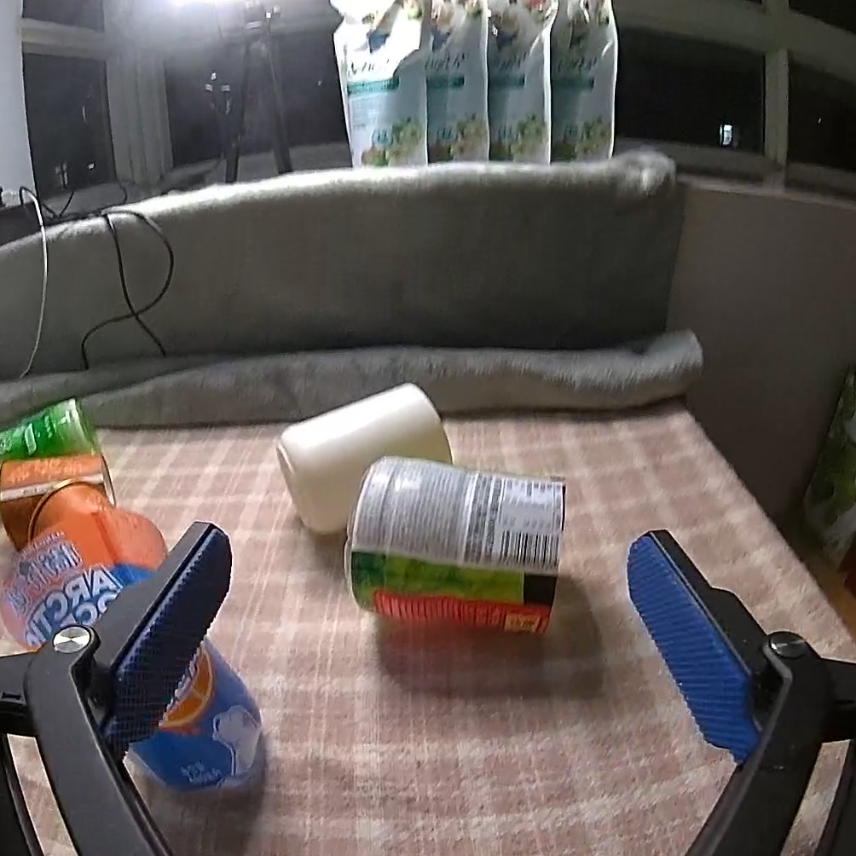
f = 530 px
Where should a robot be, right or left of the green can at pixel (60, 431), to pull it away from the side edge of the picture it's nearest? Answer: right
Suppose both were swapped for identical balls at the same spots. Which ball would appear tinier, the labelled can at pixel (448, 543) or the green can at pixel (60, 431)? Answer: the green can
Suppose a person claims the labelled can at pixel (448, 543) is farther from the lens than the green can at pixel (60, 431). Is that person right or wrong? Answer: wrong
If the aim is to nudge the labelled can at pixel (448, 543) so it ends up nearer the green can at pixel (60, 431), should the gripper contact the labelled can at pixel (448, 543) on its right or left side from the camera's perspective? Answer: right
